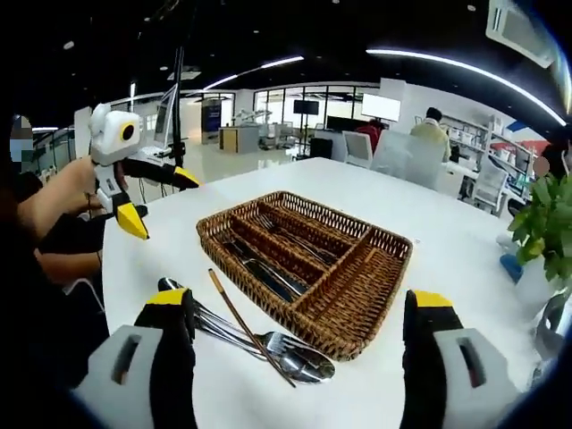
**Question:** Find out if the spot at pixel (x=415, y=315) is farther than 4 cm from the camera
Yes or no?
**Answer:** yes

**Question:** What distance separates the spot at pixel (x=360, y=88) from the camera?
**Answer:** about 432.8 cm

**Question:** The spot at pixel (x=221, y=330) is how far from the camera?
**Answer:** about 19.6 cm

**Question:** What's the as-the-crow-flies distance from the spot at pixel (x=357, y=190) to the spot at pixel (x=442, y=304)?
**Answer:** about 65.0 cm

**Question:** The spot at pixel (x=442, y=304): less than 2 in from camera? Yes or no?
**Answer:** no

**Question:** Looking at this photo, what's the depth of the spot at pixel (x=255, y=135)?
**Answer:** about 468.7 cm

